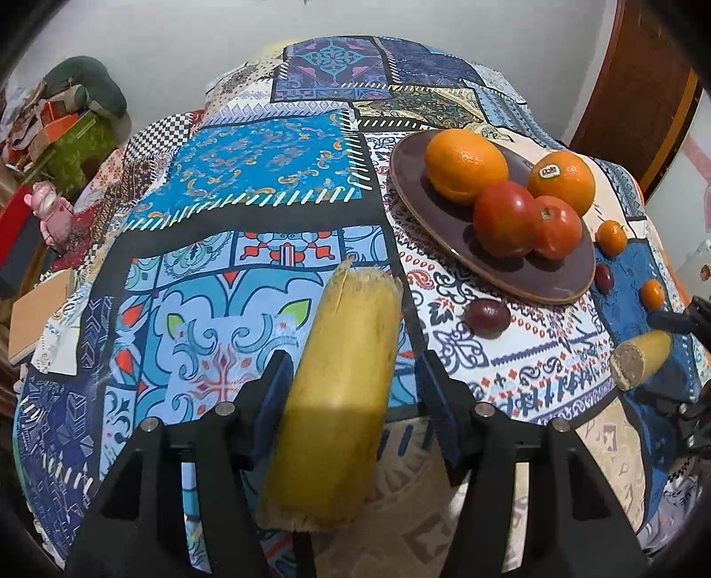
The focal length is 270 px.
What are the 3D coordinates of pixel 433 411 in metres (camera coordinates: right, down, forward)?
(0.028, 0.046, 0.092)

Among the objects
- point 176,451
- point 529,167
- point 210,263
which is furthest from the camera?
point 529,167

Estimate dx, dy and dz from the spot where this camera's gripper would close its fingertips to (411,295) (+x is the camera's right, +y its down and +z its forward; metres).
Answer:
(0.029, -0.031, 0.013)

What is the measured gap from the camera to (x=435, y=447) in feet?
0.314

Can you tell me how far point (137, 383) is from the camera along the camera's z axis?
0.113m

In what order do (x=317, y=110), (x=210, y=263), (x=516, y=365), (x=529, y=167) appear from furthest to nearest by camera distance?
(x=317, y=110), (x=529, y=167), (x=210, y=263), (x=516, y=365)

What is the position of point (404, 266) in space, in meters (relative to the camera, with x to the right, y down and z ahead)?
(0.028, -0.012, 0.157)

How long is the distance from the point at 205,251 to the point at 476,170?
182mm

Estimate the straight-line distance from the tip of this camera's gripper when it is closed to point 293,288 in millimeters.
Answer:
49

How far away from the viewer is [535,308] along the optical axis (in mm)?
141

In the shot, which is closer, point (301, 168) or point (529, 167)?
point (301, 168)

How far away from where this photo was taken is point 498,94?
0.409 meters

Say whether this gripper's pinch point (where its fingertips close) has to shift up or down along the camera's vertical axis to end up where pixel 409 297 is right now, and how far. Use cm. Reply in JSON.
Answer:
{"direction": "up", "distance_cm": 2.9}

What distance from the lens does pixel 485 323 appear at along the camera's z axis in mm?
122

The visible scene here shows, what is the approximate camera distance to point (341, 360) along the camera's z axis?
0.094m

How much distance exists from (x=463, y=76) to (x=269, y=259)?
0.551 m

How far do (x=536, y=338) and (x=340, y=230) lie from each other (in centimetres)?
13.6

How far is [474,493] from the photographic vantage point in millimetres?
44

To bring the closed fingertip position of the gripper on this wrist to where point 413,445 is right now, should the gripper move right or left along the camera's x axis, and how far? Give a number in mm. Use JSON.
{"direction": "right", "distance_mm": 24}

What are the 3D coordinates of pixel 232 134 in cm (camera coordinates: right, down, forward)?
(-17.9, -22.0, 32.0)

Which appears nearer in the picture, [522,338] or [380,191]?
[522,338]

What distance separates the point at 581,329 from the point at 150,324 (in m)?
0.283

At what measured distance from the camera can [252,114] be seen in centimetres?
33.4

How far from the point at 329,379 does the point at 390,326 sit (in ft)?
0.109

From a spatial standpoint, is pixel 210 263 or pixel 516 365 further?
pixel 210 263

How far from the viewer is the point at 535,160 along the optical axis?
0.826ft

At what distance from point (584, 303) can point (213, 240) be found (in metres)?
0.273
